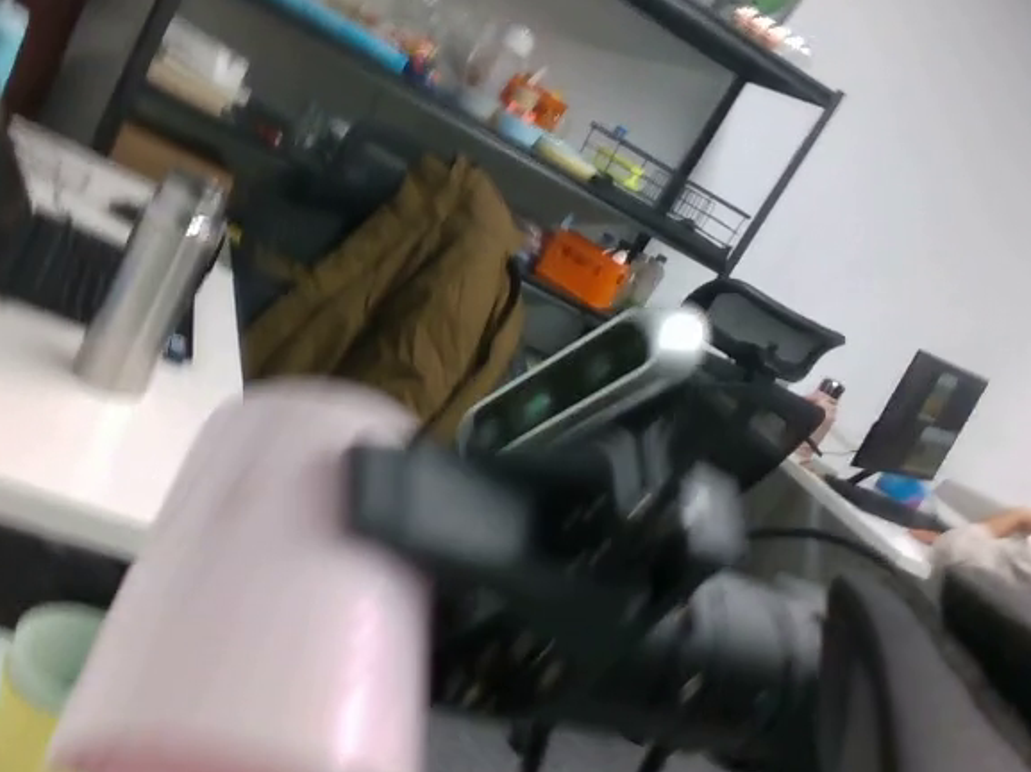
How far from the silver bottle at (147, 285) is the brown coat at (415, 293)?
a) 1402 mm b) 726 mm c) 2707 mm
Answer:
b
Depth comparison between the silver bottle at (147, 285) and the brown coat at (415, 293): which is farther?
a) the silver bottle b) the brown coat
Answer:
b
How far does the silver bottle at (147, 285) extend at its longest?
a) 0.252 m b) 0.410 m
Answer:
a
